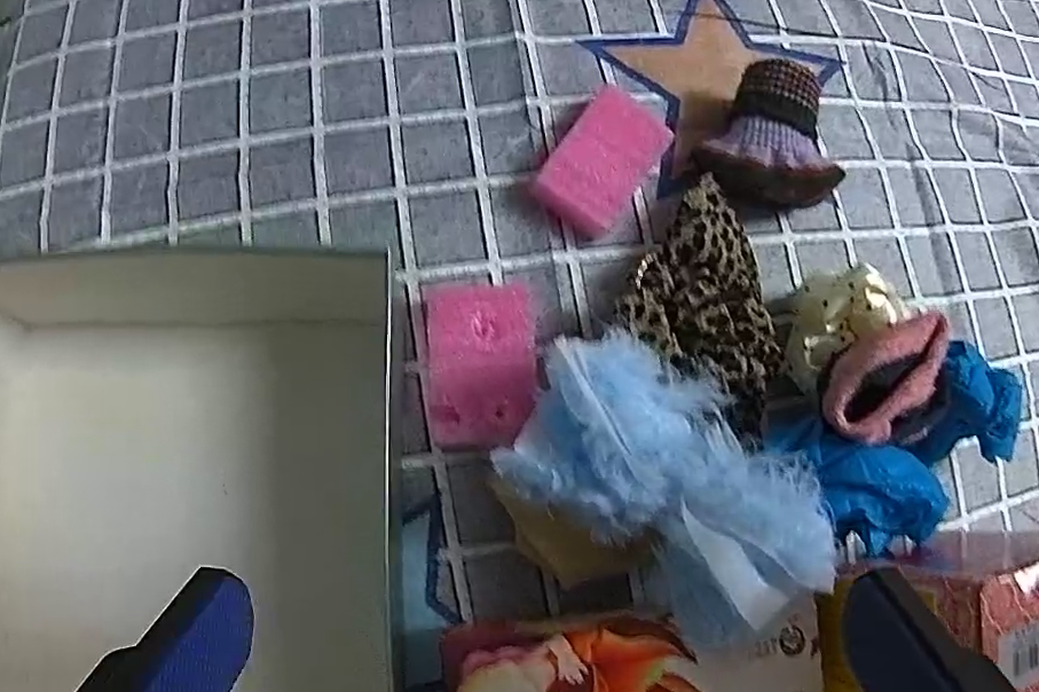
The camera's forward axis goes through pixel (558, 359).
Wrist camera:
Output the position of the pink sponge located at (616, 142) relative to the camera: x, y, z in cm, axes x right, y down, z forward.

[3.4, -11.0, 32.2]

